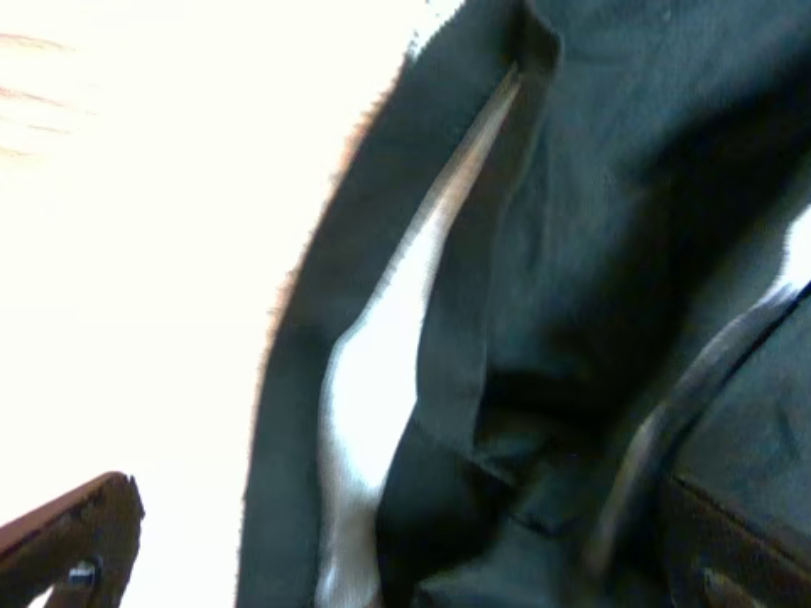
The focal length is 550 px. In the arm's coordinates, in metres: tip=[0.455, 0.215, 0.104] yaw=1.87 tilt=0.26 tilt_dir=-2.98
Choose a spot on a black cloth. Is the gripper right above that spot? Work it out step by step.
Black cloth: at (702, 107)
Where the gripper would land: (385, 347)
Error right in the picture ~ 0.106 m
Error up in the picture ~ 0.085 m
Picture right, in the arm's axes = (cos(yaw), sin(yaw)) = (cos(1.87), sin(1.87)) = (-0.295, 0.956)
Picture up, in the arm's axes = (-sin(yaw), cos(yaw)) = (-0.956, -0.295)
Move = error right * picture right + error up * picture up = 0.106 * (-0.295, 0.956) + 0.085 * (-0.956, -0.295) = (-0.113, 0.076) m
Goal = tip + move = (0.455, 0.215) + (-0.113, 0.076) = (0.342, 0.291) m
Distance to move = sqrt((-0.113)**2 + 0.076**2) = 0.136 m
Lined up (within 0.02 m)? 0.136 >= 0.02, so no
